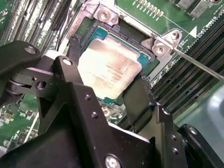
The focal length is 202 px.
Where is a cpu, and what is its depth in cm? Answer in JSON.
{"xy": [112, 64], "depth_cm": 14.5}
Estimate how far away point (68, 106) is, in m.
0.083
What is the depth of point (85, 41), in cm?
14.2
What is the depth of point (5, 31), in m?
0.138
